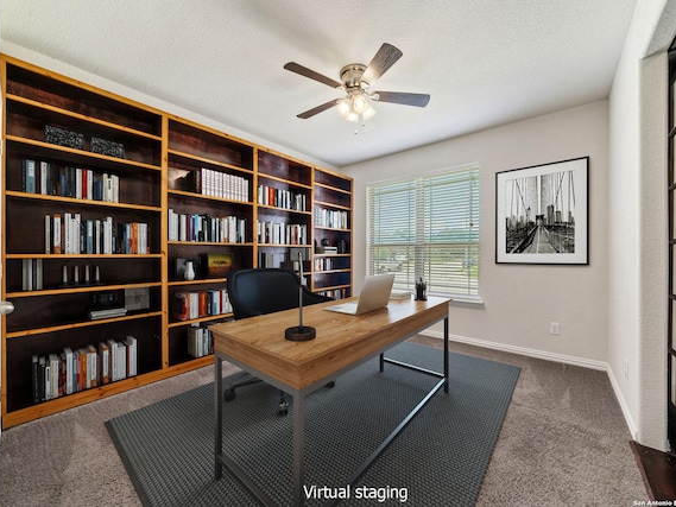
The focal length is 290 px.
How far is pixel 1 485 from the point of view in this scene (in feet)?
4.89

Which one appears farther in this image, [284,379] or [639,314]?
[639,314]

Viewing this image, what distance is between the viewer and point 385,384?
93.4 inches

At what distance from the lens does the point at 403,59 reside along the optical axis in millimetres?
2114

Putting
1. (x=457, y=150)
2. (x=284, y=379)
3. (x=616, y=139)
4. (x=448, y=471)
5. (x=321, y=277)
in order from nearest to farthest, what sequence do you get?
(x=284, y=379), (x=448, y=471), (x=616, y=139), (x=457, y=150), (x=321, y=277)

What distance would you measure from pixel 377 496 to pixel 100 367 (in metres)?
2.24

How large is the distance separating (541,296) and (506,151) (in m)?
1.59

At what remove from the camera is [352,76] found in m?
2.10

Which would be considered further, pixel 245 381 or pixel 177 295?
pixel 177 295

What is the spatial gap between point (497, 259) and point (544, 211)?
666mm

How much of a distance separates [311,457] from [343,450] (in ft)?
0.58

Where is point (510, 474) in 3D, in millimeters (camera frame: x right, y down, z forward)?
(861, 1097, 1409)

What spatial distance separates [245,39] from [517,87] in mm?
2179

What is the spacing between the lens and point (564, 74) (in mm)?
2214

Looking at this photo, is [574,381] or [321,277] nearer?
[574,381]

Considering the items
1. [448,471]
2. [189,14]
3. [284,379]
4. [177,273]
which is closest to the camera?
[284,379]

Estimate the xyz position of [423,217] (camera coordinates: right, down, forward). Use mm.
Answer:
(1152, -473, 3839)

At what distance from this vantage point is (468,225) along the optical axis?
343 cm

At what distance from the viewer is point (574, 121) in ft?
8.85

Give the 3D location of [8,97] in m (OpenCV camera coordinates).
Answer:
(-2.06, -0.98, 1.99)

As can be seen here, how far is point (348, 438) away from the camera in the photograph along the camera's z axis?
172cm

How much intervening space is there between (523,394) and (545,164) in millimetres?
2217

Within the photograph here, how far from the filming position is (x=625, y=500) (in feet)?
4.02
